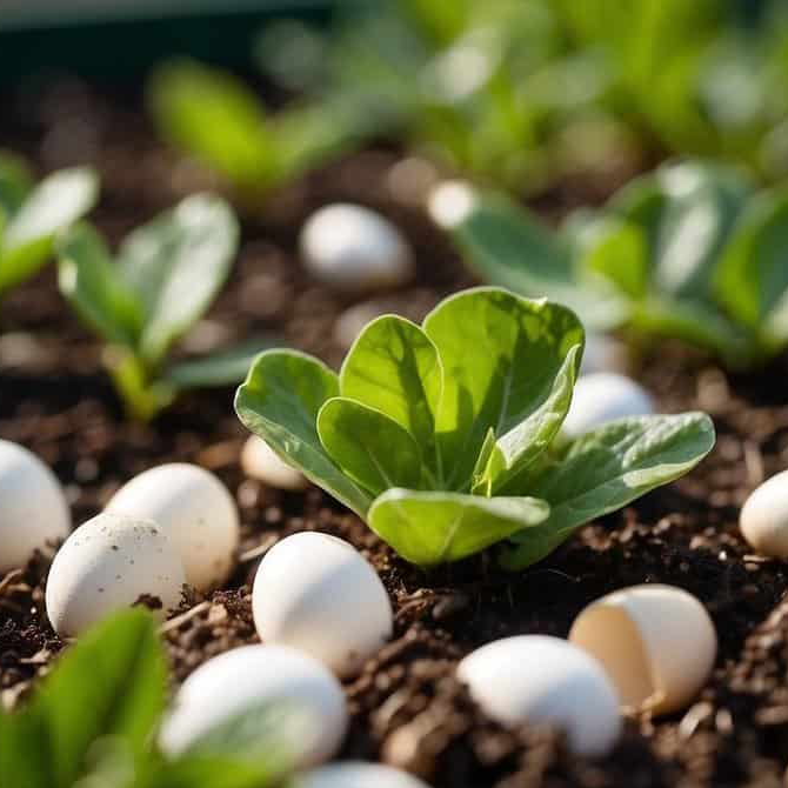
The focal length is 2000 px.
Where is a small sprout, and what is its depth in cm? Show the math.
Pixel: (465, 429)
Endpoints: (236, 400), (698, 459)
Span in pixels = √((698 - 236)² + (459 - 400)²) = 466 px
Actual span ≈ 14.0 cm
Depth = focal length × actual span / span in pixels = 2000 × 14.0 / 466 = 60.1 cm
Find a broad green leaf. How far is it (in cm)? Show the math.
Pixel: (610, 475)
Endpoints: (503, 555), (703, 414)
Span in pixels = √((703 - 503)² + (555 - 414)²) = 245 px
Actual span ≈ 7.3 cm
Depth = focal length × actual span / span in pixels = 2000 × 7.3 / 245 = 59.6 cm
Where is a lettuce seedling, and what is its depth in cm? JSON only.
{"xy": [20, 768], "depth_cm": 49.1}
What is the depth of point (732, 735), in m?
0.546
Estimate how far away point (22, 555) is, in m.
0.637
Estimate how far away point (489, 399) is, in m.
0.614
